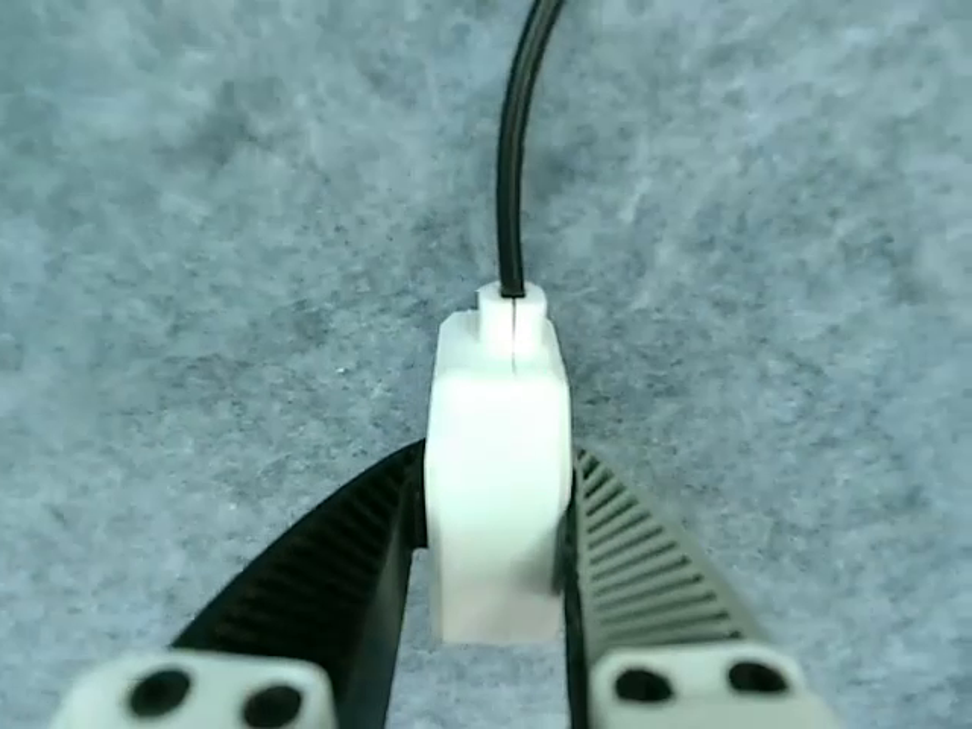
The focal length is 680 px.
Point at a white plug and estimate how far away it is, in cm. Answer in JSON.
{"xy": [498, 410], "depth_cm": 9.8}
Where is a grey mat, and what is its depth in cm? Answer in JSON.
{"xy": [184, 228], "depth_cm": 10.2}
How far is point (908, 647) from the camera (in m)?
0.17
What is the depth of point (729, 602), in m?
0.09
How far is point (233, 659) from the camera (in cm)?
7.6
